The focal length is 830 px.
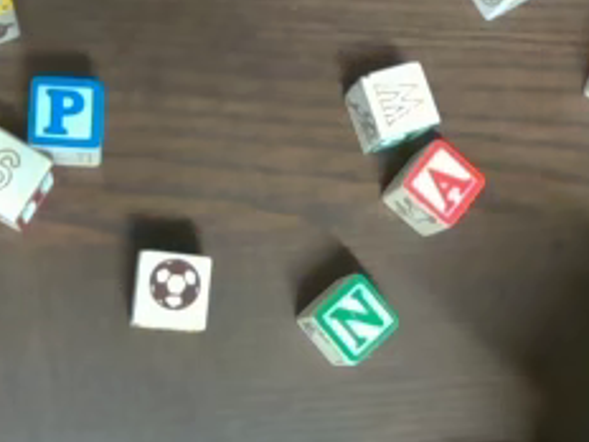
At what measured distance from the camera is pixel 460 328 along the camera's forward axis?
39.5cm

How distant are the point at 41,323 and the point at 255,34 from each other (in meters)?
0.167

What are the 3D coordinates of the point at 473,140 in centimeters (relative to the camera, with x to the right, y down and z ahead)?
(8.8, -3.9, 41.4)

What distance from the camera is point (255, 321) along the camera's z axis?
0.373 m

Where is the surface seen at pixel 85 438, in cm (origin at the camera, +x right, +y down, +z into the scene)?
(-9.0, 9.3, 34.8)

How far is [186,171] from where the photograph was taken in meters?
0.378

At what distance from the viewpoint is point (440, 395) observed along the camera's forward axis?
387 millimetres

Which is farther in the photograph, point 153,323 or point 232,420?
point 232,420

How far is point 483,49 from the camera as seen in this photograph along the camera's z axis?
42.4 centimetres

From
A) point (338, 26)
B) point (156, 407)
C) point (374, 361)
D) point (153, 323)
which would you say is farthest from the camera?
point (338, 26)

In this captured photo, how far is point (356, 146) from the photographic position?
0.399m

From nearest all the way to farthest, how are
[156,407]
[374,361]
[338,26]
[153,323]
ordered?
[153,323] → [156,407] → [374,361] → [338,26]

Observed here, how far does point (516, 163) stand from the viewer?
1.367ft

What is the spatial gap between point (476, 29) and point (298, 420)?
0.702 feet

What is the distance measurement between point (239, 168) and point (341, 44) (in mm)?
81

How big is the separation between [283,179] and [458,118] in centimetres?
9.5

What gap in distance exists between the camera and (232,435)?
362 millimetres

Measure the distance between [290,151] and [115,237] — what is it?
0.299 feet

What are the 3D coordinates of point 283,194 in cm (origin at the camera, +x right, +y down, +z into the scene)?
(-0.6, -1.2, 38.7)

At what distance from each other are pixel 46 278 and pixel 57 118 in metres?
0.070

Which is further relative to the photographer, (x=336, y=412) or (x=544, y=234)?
(x=544, y=234)

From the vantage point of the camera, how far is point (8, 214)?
32.8 cm

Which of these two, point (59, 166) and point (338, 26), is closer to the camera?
point (59, 166)
